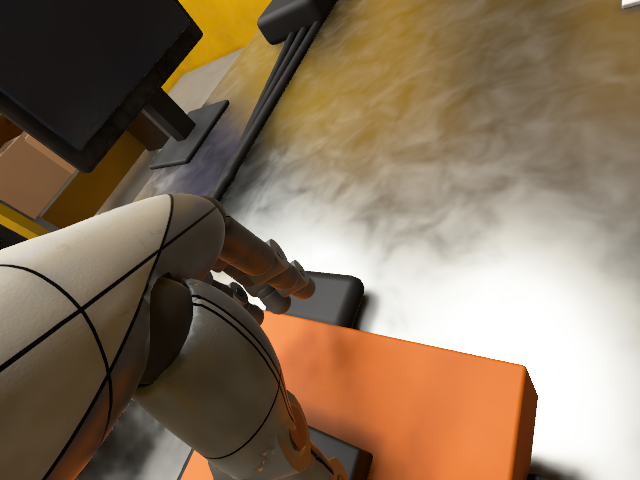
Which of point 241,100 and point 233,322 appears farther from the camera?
point 241,100

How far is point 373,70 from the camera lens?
2.255 ft

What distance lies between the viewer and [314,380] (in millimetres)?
223

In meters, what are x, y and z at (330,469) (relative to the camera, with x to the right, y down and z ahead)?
(0.003, 0.075, 0.122)

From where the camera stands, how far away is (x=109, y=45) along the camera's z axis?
798mm

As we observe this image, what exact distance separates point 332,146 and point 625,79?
37.6 cm

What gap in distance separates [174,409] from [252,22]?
4.320 m

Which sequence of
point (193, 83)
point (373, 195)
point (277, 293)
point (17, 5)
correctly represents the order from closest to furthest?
point (277, 293)
point (373, 195)
point (17, 5)
point (193, 83)

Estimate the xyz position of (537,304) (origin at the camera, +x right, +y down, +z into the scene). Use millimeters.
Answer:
(185, 55, 316)

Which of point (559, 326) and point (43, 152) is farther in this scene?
point (43, 152)

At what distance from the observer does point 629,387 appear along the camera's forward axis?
0.256m

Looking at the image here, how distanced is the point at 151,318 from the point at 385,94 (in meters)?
0.620

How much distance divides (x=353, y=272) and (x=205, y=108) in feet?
2.568

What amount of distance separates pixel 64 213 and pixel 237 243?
143.25 inches

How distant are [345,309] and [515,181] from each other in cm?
22.7

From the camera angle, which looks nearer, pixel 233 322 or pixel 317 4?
pixel 233 322

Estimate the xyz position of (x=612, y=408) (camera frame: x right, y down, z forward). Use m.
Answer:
(0.200, 0.115, 0.254)

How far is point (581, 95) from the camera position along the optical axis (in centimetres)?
41.5

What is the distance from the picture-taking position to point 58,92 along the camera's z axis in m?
0.727

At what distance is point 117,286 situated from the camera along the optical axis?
7.0 centimetres

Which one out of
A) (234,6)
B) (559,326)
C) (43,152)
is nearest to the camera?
(559,326)

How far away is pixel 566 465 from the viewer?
0.820 feet

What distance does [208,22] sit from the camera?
12.887ft
